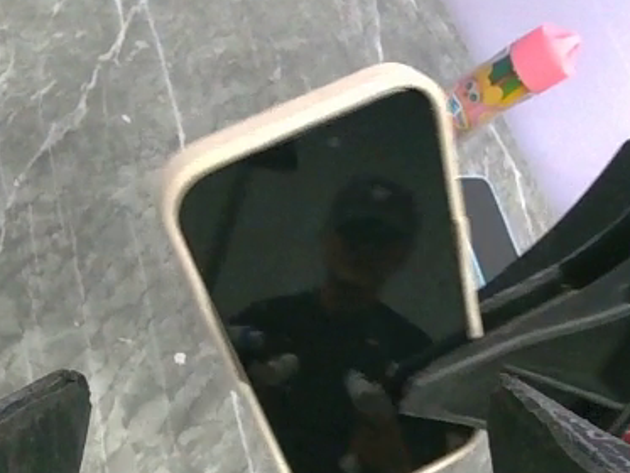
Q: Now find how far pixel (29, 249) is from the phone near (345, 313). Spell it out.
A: eighteen centimetres
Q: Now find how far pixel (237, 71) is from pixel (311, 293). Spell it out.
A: thirty centimetres
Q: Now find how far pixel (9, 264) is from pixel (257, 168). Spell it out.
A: nineteen centimetres
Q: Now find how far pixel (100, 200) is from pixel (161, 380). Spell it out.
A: nine centimetres
